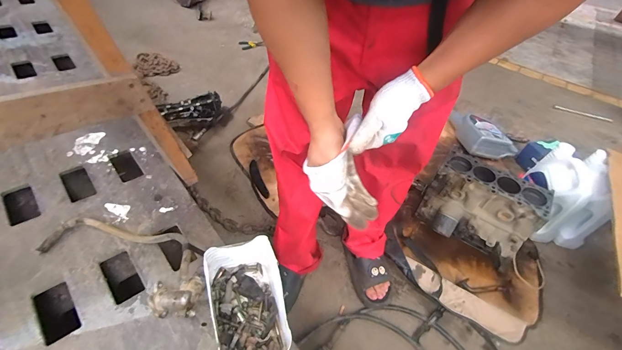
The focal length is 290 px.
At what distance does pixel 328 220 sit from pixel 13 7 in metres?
1.55

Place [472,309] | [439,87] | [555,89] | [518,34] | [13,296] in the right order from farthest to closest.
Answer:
[555,89]
[472,309]
[13,296]
[439,87]
[518,34]

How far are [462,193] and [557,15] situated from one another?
2.342 feet

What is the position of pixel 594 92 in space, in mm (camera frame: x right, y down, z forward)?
(1935, -565, 2010)

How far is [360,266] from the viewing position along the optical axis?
89.0 centimetres

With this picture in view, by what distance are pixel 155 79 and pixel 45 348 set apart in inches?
56.96

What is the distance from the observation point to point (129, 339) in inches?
20.47

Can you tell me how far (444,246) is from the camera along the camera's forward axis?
1027 millimetres

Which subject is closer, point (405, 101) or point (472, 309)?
point (405, 101)

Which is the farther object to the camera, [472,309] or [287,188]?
[472,309]

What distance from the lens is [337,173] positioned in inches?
19.07

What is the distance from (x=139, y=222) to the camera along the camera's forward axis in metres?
0.67

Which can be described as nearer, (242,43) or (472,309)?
(472,309)

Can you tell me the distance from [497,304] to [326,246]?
540mm

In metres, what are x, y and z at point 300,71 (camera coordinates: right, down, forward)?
(-0.015, -0.141, 0.401)

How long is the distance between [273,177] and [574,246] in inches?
43.43

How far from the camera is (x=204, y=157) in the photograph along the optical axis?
1234mm

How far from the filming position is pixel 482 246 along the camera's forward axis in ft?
3.31

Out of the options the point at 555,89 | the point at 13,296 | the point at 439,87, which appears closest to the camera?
the point at 439,87

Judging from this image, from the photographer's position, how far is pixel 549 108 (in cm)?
176.2

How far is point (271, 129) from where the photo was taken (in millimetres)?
633

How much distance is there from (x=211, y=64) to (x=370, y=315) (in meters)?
1.60

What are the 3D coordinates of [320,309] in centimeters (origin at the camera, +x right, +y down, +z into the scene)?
(2.9, 39.3, 86.0)
